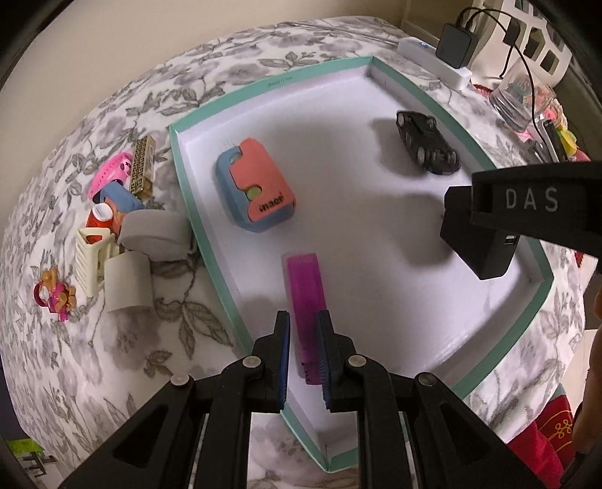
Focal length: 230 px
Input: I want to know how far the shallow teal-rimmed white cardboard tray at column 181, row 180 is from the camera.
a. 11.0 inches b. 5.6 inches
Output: b.
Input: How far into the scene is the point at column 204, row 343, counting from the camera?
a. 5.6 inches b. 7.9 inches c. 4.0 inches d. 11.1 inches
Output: a.
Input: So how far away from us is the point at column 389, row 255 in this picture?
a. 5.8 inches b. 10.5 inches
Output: a.
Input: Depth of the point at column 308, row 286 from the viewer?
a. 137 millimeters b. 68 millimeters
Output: a.
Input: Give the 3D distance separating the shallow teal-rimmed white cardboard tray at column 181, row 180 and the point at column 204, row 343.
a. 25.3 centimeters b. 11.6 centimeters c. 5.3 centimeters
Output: b.
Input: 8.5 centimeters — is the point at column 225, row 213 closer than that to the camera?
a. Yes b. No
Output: b.
